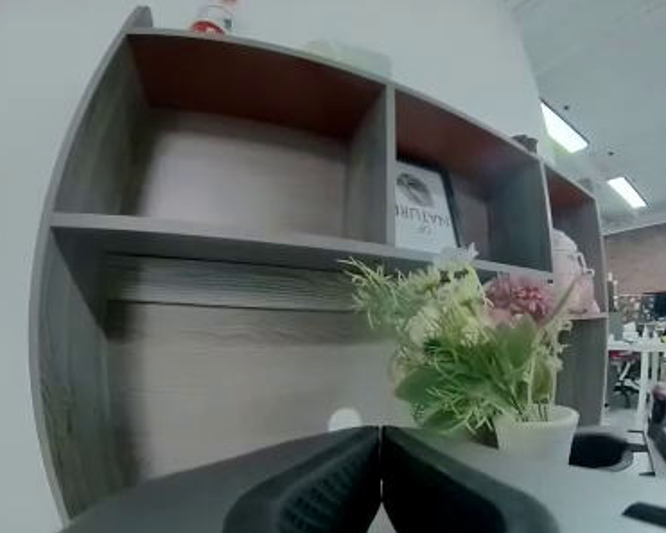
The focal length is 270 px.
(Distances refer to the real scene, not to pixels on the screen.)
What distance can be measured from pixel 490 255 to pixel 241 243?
19.06 inches

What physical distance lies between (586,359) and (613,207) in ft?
12.275

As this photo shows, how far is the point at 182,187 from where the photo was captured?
1.168ft

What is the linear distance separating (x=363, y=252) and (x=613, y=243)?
4721 millimetres

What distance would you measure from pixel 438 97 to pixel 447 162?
0.205 meters

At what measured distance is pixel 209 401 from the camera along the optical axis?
0.314 meters

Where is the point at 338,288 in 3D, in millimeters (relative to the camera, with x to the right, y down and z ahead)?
(7, 30, 382)

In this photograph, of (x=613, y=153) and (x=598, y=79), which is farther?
(x=613, y=153)

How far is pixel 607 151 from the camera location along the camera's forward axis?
1840mm

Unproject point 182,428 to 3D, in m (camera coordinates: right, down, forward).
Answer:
(-0.201, 0.198, 0.299)

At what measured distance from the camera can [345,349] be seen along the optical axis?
1.217 feet

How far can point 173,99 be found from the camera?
1.126 ft

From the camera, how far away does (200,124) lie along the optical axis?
1.228ft

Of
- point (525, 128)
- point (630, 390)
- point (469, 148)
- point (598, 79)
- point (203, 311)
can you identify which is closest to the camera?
point (203, 311)

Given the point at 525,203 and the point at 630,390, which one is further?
the point at 630,390

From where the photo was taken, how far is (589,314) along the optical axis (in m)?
0.381

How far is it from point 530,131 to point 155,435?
42.86 inches

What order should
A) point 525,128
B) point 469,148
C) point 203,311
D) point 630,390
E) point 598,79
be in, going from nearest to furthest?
point 203,311 → point 469,148 → point 525,128 → point 598,79 → point 630,390

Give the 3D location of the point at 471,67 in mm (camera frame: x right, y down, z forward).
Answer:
(348, -559, 599)

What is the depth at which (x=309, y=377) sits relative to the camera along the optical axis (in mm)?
352

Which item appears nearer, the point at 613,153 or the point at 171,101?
the point at 171,101

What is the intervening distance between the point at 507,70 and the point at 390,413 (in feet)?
3.362

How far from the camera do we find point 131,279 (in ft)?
1.024
